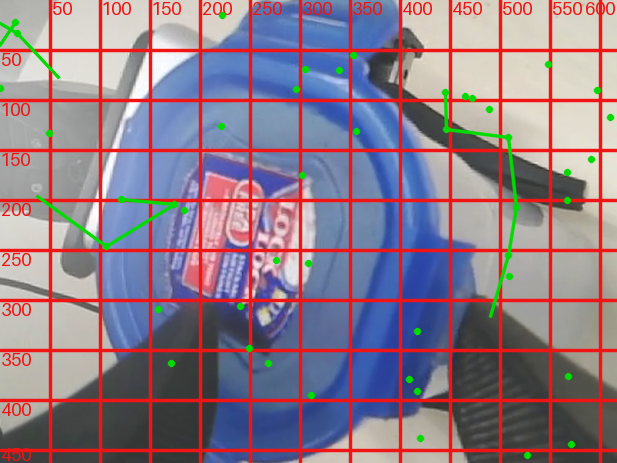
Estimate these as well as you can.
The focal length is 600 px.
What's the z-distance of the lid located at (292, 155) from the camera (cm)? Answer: It's 10.7 cm away.
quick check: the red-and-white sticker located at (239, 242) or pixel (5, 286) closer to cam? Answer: The red-and-white sticker located at (239, 242) is nearer the lens.
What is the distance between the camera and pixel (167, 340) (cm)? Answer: Maybe 9.8 cm.
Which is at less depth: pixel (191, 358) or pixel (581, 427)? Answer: Pixel (581, 427), by the look of it.
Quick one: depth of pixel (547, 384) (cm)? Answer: It's 8.4 cm away.
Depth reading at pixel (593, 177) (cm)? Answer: Roughly 23.4 cm from the viewpoint.
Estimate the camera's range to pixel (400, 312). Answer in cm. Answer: About 9.1 cm.
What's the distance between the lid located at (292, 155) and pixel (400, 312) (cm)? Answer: That's roughly 3.4 cm.
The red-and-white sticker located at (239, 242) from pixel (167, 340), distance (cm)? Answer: ~2.4 cm
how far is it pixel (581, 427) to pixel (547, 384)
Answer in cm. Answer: Close to 1.2 cm.
